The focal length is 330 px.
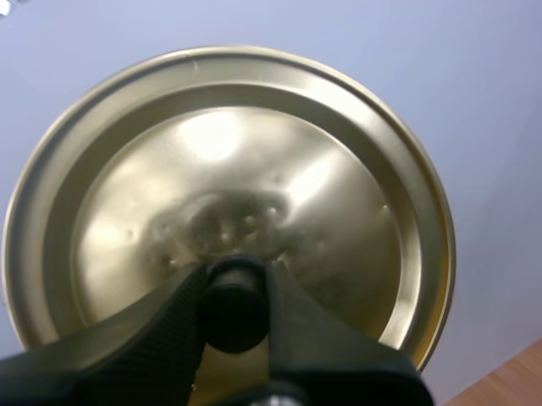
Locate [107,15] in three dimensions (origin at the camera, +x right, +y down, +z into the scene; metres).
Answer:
(-0.153, -0.168, 0.293)

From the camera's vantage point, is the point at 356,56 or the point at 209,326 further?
the point at 356,56

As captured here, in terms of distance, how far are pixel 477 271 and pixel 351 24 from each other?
39.9cm

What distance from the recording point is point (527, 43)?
0.392 m

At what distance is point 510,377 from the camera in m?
0.553

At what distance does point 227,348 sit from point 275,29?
0.311 m

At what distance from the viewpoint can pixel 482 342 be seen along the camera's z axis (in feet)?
1.806

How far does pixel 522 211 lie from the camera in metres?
0.477

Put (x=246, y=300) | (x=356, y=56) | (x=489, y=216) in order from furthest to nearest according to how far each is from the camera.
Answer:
(x=489, y=216) → (x=356, y=56) → (x=246, y=300)

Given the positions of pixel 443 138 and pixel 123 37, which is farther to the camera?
pixel 443 138

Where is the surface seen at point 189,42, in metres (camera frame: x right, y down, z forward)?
(-0.084, -0.153, 0.313)

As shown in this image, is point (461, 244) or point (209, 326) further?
point (461, 244)

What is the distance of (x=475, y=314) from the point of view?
20.68 inches

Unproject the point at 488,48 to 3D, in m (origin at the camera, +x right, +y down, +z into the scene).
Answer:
(0.248, -0.181, 0.383)

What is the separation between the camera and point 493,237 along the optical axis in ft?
1.576

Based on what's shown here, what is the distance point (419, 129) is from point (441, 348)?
1.209ft

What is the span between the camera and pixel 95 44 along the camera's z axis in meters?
0.297

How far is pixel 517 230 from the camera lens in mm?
487

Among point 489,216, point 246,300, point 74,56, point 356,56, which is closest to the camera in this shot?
point 246,300

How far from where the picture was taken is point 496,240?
485 mm

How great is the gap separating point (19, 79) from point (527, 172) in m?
0.606

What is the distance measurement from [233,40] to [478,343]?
0.598 metres

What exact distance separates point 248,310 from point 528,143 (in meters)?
0.495
